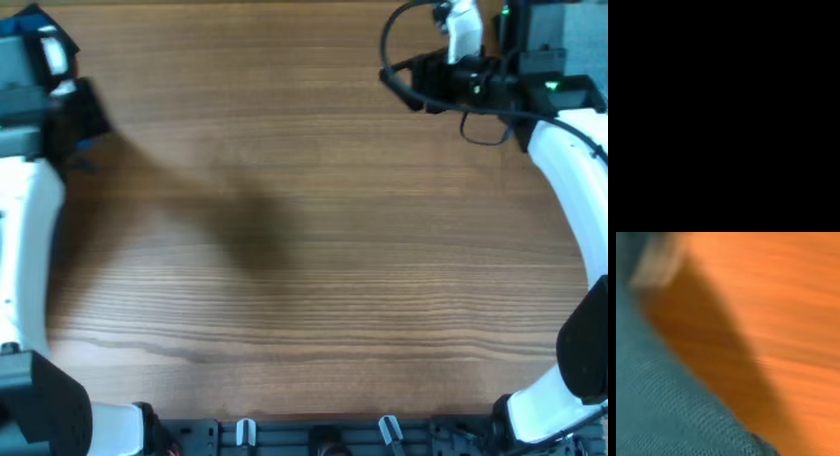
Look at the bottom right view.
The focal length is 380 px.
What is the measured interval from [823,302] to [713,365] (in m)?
0.108

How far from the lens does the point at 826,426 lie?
0.980 feet

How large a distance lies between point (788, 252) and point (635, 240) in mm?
140

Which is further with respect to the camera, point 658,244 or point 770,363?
point 658,244

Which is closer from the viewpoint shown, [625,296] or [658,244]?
[625,296]

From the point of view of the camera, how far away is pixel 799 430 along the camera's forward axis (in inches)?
11.77

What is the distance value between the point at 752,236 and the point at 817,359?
4.98 inches

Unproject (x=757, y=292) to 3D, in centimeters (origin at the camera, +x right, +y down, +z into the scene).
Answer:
(2.6, -4.5, 33.1)

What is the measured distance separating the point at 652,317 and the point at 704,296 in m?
0.047

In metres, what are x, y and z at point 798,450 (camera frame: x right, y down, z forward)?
(0.056, 0.084, 0.295)

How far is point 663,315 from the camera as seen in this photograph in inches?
13.05

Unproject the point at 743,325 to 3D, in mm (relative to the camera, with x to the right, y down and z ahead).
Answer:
(14, -16, 325)

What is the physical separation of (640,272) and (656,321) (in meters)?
0.047

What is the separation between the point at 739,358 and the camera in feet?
1.042

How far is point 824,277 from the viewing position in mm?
331

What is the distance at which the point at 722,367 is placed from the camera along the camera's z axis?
0.317 meters

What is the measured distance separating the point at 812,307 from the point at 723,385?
10.1 cm

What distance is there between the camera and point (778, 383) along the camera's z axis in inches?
12.20

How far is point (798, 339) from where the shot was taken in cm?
31.8

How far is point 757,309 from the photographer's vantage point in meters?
0.327
